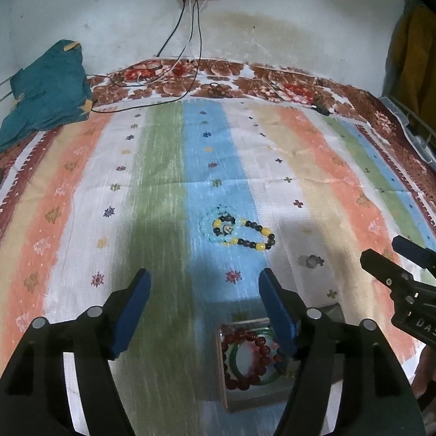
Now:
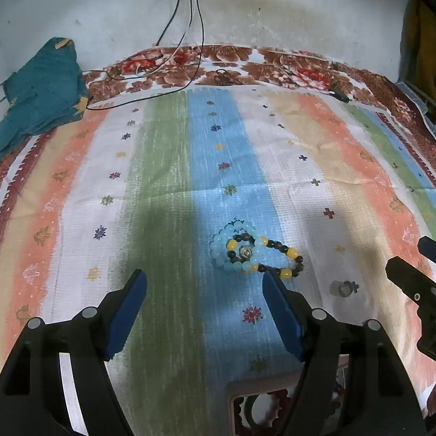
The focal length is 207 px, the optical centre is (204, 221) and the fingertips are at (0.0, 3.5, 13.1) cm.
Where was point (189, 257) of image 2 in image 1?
[182, 231]
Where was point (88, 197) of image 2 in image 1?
[97, 184]
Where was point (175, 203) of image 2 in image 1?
[172, 191]
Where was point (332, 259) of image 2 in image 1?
[299, 238]
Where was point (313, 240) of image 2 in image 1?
[283, 222]
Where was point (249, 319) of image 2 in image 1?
[230, 280]
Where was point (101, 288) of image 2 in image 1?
[109, 252]
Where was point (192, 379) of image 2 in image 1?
[184, 327]
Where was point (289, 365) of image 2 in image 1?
[264, 316]
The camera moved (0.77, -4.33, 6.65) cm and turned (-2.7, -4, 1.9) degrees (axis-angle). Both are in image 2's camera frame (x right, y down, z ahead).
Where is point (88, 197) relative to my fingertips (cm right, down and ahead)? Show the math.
Same point in image 1: (97, 184)
Lens distortion: significant, but it mostly cancels in the depth
Without the rotation = (97, 184) rotated by (2.7, 4, -1.9) degrees = (113, 178)
Parallax in x = 113 - 88 = 25 px
Pixels from centre = 113 - 204 = -91 px
Depth = (focal length * move right - pixels from centre * move ahead) / parallax = (207 * 0.77 - (-91) * 6.65) / 25 = (159.39 - (-605.15)) / 25 = 764.54 / 25 = 30.6 cm
Right of the camera: about -19.4 cm
Down from the camera: about -4.0 cm
Offset = (right, down, depth) - fingertips = (-19.4, -4.0, 30.6) - (0.0, 3.5, 13.1) = (-19.4, -7.5, 17.5) cm
If I closed now, would that point be between the fingertips? no
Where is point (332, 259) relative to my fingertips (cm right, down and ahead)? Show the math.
Same point in image 1: (299, 238)
Lens distortion: too large to triangulate
Estimated depth: about 23.2 cm
Right of the camera: about 16.8 cm
Down from the camera: about 5.0 cm
Offset = (right, down, depth) - fingertips = (16.8, 5.0, 23.2) - (0.0, 3.5, 13.1) = (16.8, 1.5, 10.1) cm
If I closed now, would that point be between the fingertips? no
